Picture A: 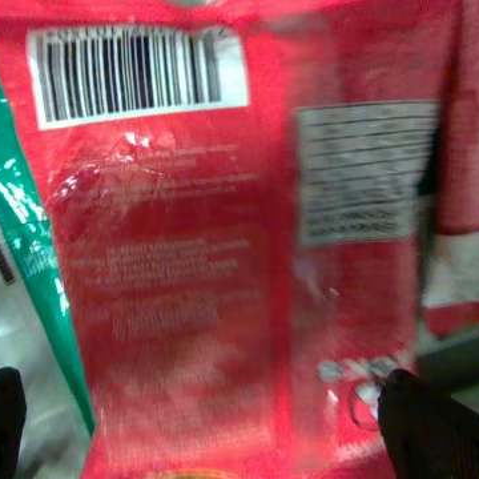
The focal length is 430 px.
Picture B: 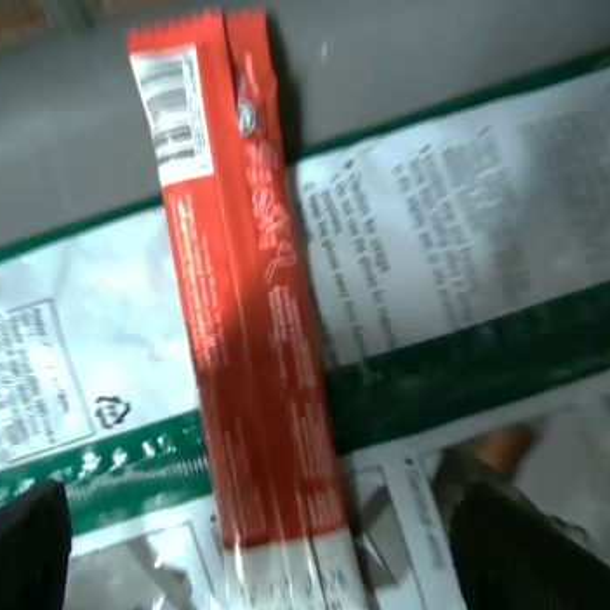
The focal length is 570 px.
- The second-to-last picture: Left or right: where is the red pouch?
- Right
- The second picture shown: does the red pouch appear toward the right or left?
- Left
